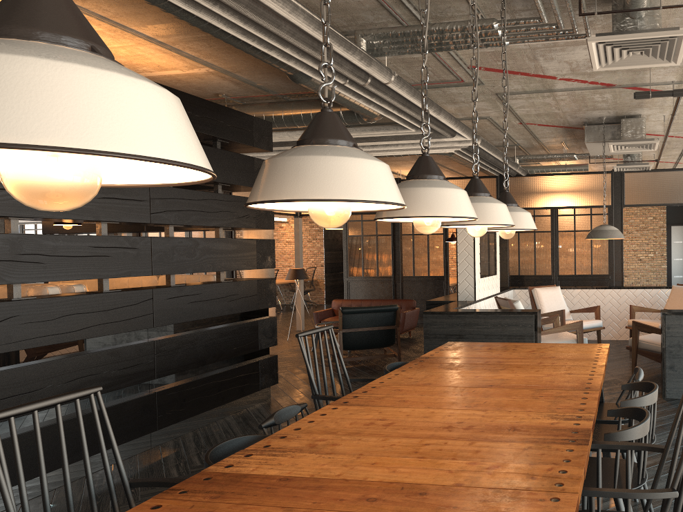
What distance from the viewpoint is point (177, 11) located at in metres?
3.63

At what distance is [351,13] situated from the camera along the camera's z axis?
4.18m

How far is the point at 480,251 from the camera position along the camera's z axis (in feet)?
23.0

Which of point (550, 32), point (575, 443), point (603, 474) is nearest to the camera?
point (575, 443)

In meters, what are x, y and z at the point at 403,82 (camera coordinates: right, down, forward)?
(0.47, -1.35, 4.56)

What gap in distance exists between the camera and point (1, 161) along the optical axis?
824mm

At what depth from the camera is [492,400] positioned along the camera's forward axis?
7.94 feet

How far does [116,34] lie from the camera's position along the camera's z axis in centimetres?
504

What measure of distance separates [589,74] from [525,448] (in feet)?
14.2

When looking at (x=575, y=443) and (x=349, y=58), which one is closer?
(x=575, y=443)

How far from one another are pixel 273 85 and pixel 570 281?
6.53 m

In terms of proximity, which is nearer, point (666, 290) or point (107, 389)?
point (107, 389)

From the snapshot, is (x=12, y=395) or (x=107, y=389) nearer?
(x=12, y=395)

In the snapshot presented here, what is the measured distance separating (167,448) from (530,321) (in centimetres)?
315

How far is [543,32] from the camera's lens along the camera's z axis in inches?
145

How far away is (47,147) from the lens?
69 centimetres

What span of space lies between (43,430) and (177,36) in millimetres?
2878

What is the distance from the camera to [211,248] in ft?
17.9

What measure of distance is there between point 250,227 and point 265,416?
174 cm

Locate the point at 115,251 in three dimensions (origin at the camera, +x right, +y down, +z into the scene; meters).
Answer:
(-1.47, -0.03, 4.64)

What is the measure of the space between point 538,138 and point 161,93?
8.07 m

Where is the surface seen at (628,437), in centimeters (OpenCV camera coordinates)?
(111, 73, 207)

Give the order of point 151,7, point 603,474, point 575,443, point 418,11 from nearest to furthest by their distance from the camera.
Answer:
point 575,443
point 603,474
point 418,11
point 151,7
